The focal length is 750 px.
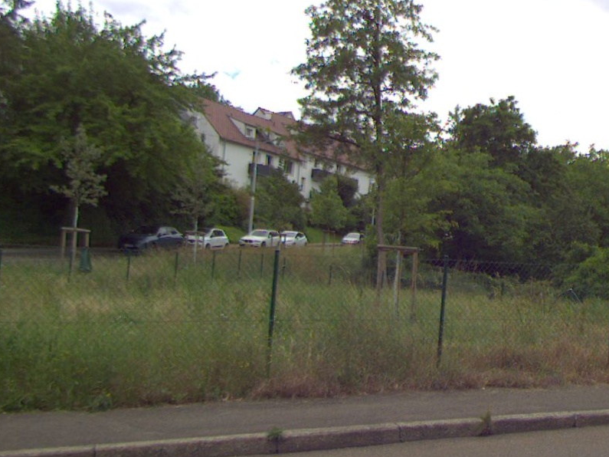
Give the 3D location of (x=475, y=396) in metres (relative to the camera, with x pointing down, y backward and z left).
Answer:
(1.75, -7.97, -1.85)

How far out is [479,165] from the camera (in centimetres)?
5049

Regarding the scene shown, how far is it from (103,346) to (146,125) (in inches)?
1221

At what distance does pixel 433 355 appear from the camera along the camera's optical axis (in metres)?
9.15

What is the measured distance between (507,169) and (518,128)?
6.28 metres

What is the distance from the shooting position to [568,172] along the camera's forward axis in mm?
58215

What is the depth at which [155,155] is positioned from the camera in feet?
131

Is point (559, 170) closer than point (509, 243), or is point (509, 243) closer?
point (509, 243)

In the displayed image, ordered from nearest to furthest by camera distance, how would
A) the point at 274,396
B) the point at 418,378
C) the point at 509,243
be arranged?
1. the point at 274,396
2. the point at 418,378
3. the point at 509,243

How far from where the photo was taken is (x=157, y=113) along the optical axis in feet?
127

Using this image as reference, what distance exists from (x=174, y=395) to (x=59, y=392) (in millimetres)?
1070

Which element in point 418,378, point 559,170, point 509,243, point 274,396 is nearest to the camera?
point 274,396

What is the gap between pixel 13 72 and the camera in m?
39.7

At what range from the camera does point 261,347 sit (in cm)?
872

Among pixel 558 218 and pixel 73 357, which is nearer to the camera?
pixel 73 357

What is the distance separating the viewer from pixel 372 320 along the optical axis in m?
9.79

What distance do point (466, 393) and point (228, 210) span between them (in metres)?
58.1

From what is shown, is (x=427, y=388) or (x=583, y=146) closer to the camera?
(x=427, y=388)

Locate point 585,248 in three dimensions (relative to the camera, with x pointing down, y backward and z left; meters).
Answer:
(1.09, -44.35, -17.29)

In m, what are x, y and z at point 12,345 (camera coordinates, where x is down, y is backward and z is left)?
(1.13, -8.17, 2.84)

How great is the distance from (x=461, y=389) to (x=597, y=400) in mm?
1524

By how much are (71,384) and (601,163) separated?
56.7 meters

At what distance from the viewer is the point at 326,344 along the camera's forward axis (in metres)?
9.12
